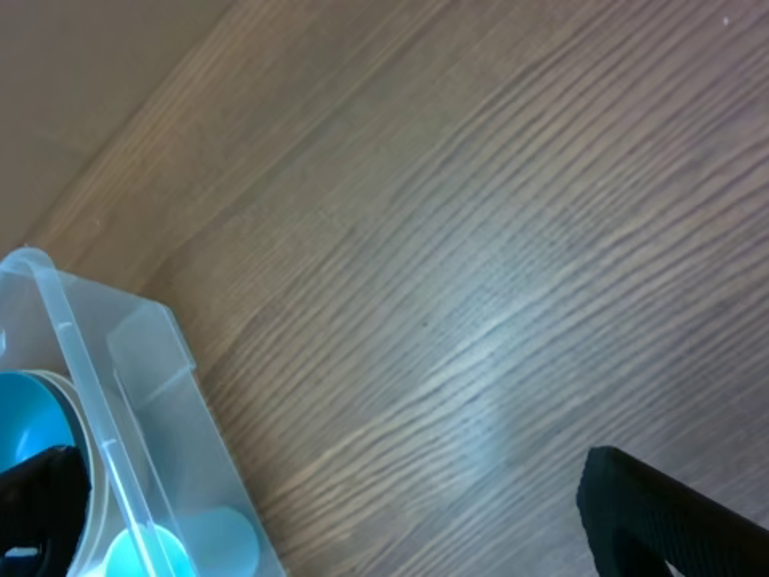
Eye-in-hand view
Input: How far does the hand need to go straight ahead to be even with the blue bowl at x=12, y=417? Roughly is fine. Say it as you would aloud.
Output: twenty-seven centimetres
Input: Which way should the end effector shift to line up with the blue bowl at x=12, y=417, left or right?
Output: left
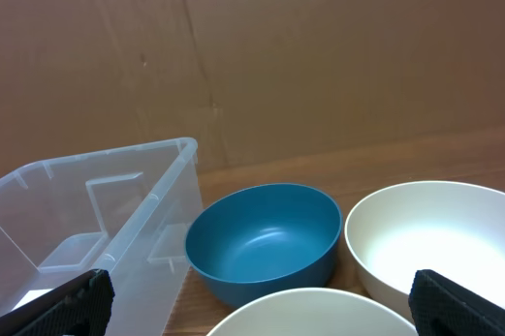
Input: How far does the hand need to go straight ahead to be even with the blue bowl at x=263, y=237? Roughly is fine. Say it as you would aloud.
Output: twenty-six centimetres
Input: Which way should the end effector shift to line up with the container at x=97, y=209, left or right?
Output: left
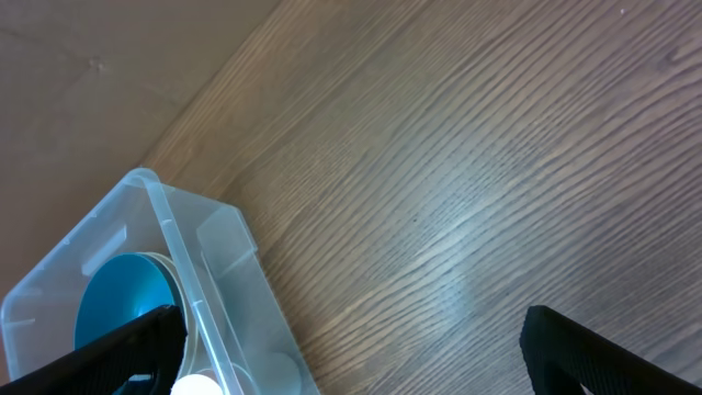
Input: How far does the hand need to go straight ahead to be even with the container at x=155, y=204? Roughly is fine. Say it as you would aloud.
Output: twenty-two centimetres
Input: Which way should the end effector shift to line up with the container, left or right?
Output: left
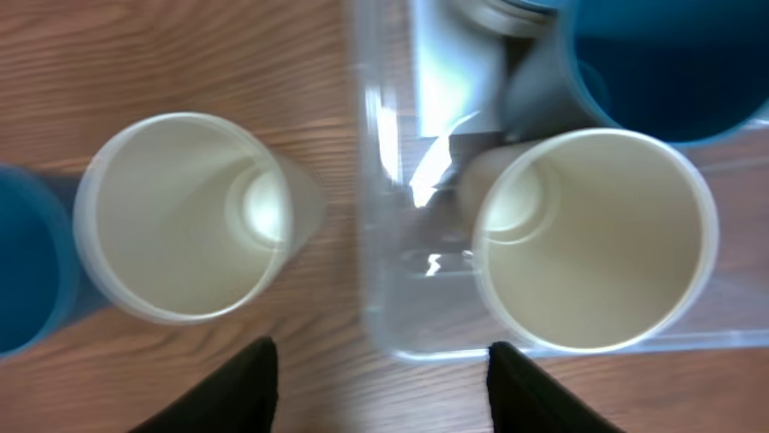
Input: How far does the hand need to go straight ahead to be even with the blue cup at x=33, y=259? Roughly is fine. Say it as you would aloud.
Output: thirteen centimetres
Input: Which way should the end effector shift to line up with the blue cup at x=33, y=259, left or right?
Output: left
